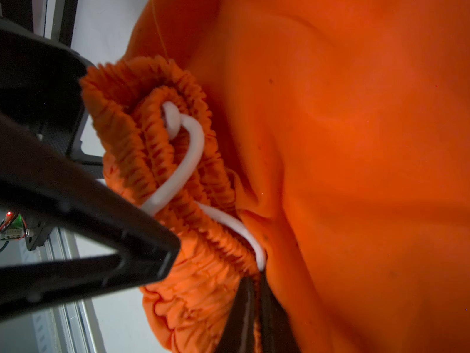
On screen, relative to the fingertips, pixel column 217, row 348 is lower.
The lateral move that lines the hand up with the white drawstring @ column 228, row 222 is 1.1 centimeters to the left.
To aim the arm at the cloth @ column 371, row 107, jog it 4.4 centimeters to the right and 7.6 centimeters up.
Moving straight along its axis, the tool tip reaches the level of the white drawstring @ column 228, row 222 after 0.9 centimeters.
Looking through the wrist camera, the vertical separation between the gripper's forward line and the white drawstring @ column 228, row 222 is 2.9 centimeters up.
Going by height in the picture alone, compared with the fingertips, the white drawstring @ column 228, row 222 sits higher.
